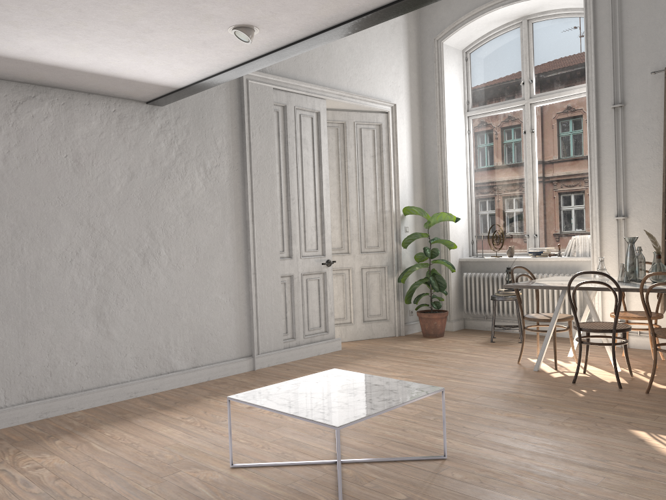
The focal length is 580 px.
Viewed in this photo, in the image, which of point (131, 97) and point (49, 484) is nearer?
point (49, 484)

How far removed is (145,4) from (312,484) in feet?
8.45

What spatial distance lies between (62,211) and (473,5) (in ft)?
17.8

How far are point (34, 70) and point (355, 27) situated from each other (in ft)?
7.34

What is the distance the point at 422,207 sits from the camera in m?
7.70

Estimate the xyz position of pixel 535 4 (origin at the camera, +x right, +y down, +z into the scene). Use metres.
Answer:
(2.36, -2.92, 6.73)

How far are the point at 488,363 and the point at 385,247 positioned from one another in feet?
7.26

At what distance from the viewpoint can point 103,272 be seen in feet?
15.1

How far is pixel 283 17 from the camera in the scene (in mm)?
3173

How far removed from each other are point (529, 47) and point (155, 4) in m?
5.52

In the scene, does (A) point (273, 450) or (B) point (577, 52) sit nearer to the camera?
(A) point (273, 450)

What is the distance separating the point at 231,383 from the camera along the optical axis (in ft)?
16.9

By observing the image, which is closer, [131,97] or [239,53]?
[239,53]

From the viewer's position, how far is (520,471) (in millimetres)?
2975

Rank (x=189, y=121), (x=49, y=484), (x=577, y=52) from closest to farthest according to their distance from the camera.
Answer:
(x=49, y=484)
(x=189, y=121)
(x=577, y=52)

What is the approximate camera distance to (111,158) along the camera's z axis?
4669mm

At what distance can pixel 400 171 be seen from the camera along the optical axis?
7377 mm

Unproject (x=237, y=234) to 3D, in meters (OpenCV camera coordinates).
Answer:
(-0.92, -0.20, 5.55)

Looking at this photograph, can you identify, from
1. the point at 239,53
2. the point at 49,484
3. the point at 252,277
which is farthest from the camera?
the point at 252,277

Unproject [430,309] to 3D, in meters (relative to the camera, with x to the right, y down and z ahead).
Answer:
(1.22, 0.68, 7.18)

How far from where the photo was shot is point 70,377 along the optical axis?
442cm

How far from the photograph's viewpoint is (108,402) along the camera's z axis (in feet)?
15.1

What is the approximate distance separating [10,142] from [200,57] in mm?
1568
